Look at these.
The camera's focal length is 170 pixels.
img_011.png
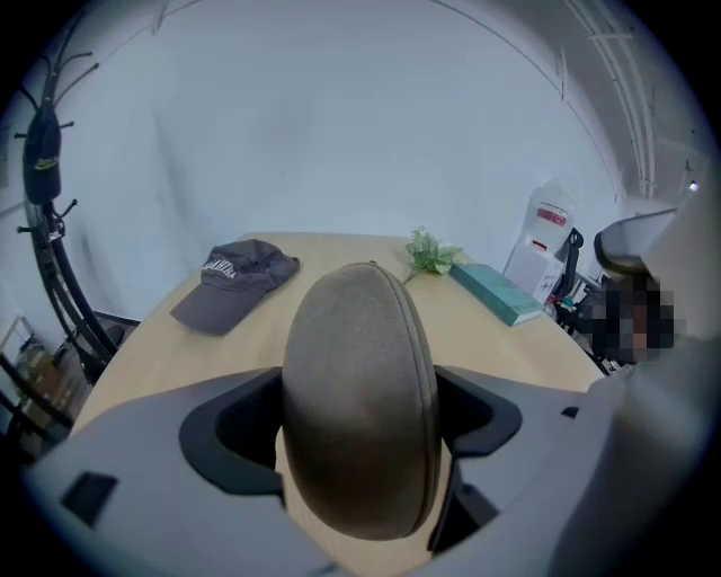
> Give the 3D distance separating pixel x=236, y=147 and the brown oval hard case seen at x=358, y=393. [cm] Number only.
104.4
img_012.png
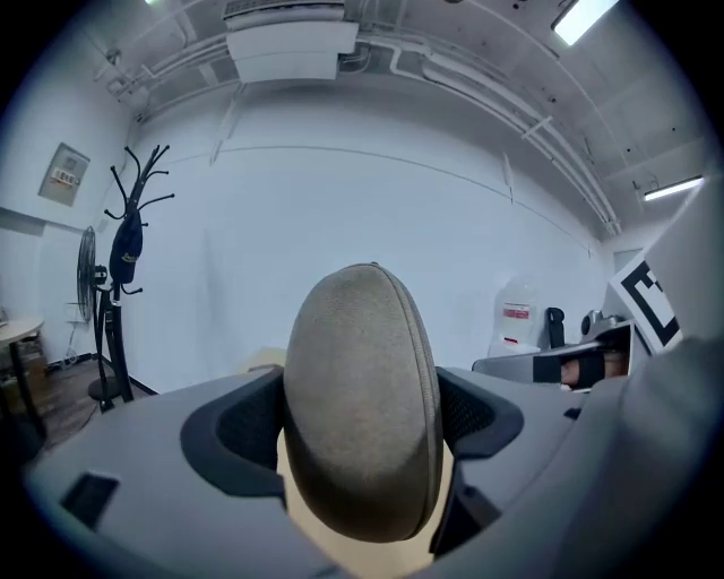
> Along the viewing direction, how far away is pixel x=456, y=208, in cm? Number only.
138.9
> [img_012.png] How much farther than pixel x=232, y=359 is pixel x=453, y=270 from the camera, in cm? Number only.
30.1
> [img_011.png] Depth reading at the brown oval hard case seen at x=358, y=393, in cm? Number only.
6.7
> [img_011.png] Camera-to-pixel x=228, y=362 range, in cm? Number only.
19.4
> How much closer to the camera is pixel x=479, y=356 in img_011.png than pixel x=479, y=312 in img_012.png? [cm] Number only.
112.5
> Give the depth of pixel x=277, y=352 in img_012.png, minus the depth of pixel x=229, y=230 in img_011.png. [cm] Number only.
24.4
